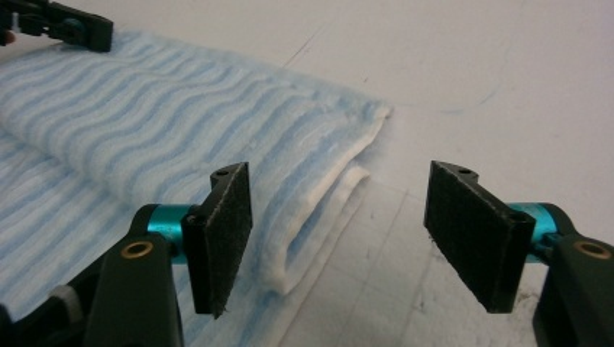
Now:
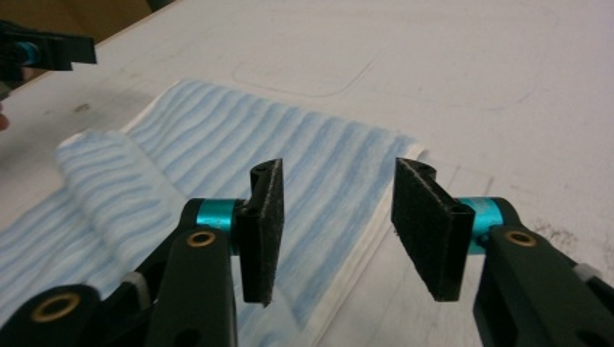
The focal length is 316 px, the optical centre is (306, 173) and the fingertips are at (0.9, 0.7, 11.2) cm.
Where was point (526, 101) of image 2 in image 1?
[490, 103]
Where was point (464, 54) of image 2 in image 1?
[419, 35]
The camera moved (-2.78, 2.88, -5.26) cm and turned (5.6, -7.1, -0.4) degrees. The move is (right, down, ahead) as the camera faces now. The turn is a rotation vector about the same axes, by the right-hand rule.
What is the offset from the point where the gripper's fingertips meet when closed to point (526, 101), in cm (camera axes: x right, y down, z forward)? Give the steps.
In image 1: (490, 103)
Lens distortion: small
Without the rotation = (490, 103) rotated by (-5.6, 7.1, 0.4) degrees = (543, 132)
Parallax in y = 132 - 101 = 31 px
Pixels from centre = 132 - 173 = -41 px
Depth = (focal length · move down - pixels from centre · move ahead) / parallax = (316 · 2.88 - (-41) · (-5.26)) / 31 = (910.08 - 215.66) / 31 = 694.42 / 31 = 22.4 cm
Right of the camera ≈ 15.8 cm
Down from the camera ≈ -5.1 cm
Offset = (right, down, depth) - fingertips = (15.8, -5.1, 22.4) - (0.9, 0.7, 11.2) = (14.9, -5.8, 11.2) cm
Between the fingers? no
